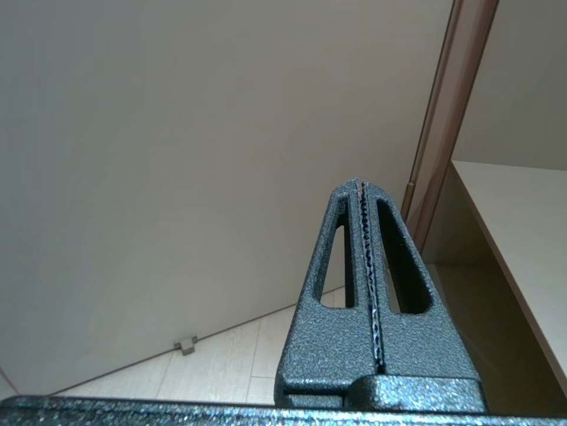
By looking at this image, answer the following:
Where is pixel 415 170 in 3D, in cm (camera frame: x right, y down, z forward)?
(32.8, -10.9, 93.2)

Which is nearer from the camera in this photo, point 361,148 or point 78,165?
point 78,165

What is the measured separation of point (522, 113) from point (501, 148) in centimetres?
9.0

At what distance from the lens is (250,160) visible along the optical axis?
741 millimetres

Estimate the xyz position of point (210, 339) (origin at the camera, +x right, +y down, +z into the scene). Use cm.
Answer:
(-18.1, 31.4, 97.9)

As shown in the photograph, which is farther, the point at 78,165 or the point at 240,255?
the point at 240,255

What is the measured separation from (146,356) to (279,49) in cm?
74.1

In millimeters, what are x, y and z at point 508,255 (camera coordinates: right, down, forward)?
(348, 66, 562)

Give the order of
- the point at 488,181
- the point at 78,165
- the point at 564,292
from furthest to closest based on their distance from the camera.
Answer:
the point at 488,181 > the point at 78,165 > the point at 564,292

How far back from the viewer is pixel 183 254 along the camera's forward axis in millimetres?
805

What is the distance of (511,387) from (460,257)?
38.0 centimetres

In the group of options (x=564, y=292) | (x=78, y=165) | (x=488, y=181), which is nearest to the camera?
(x=564, y=292)

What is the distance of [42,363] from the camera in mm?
816

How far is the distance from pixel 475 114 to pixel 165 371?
0.91m

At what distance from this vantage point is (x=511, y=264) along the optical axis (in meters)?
0.55

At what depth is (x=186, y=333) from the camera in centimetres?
94.3

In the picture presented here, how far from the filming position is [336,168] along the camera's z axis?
0.84 metres

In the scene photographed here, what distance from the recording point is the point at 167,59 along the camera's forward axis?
587 millimetres

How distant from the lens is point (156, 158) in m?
0.67

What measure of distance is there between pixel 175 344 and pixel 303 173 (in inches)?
20.30

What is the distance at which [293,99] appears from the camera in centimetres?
70.2

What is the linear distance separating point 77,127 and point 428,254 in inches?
34.69

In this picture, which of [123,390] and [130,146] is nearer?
[130,146]
